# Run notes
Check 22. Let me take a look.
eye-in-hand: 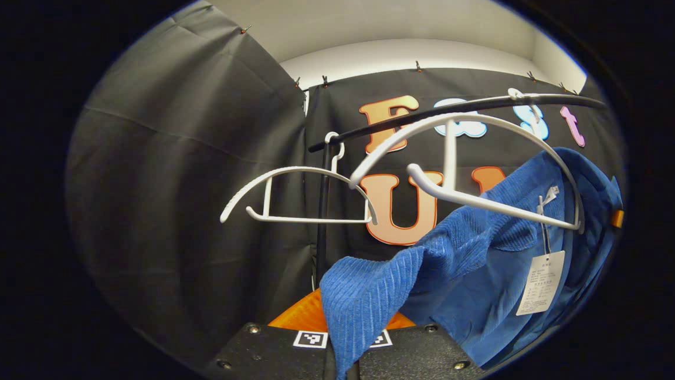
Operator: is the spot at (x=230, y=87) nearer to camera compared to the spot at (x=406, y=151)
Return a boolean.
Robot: True
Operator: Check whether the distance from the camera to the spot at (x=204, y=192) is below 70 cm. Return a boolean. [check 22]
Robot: True
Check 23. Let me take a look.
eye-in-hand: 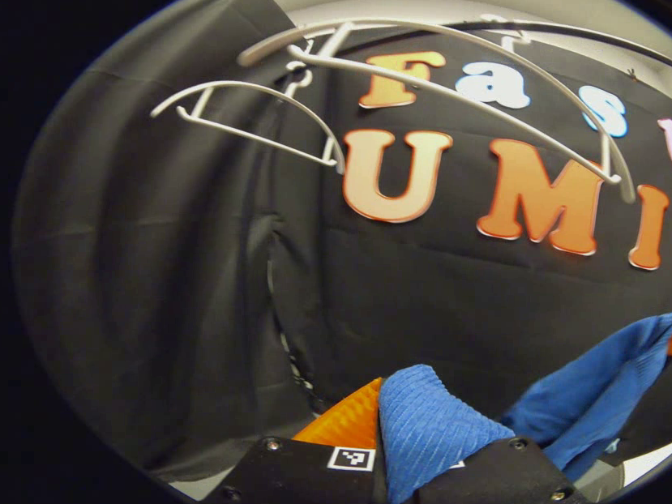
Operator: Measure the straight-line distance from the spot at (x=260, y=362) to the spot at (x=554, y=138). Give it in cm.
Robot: 122.5 cm.
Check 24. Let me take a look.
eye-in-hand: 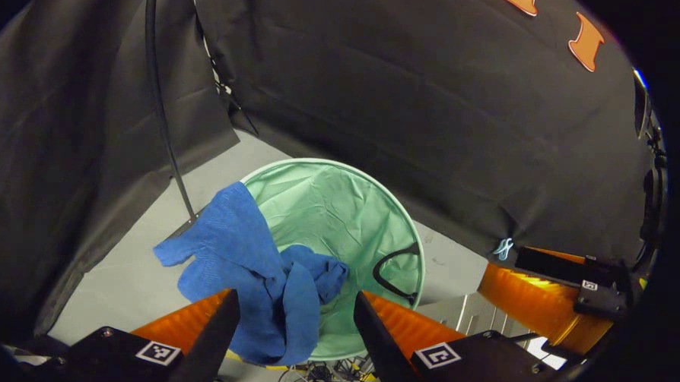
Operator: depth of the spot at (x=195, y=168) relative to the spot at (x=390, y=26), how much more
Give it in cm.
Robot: 31.7 cm.
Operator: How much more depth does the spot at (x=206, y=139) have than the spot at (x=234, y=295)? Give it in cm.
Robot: 67.4 cm.
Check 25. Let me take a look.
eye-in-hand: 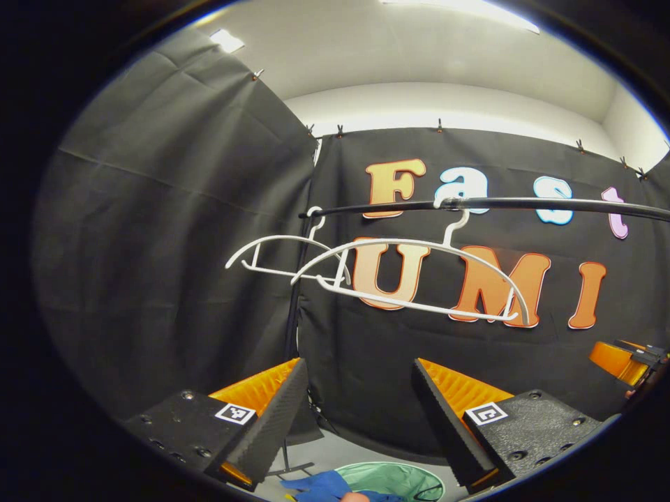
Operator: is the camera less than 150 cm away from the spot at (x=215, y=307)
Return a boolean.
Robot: True
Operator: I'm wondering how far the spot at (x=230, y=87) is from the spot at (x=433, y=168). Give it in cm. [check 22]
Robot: 80.7 cm.
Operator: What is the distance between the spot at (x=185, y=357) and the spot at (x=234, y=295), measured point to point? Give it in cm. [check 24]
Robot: 7.2 cm.
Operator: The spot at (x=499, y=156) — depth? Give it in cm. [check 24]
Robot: 68.2 cm.
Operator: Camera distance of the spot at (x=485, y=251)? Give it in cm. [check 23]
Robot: 58.4 cm.
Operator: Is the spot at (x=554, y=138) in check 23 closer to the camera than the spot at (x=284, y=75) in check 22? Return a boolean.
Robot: True
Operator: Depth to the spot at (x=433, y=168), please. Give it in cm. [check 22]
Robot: 64.0 cm.
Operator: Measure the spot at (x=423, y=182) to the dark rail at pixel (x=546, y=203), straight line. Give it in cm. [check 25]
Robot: 71.3 cm.
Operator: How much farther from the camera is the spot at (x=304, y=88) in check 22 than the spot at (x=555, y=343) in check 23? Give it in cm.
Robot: 53.5 cm.
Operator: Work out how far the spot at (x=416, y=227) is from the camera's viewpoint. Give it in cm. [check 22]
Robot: 63.3 cm.
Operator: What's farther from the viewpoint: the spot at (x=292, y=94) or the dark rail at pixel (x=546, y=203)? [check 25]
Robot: The spot at (x=292, y=94).
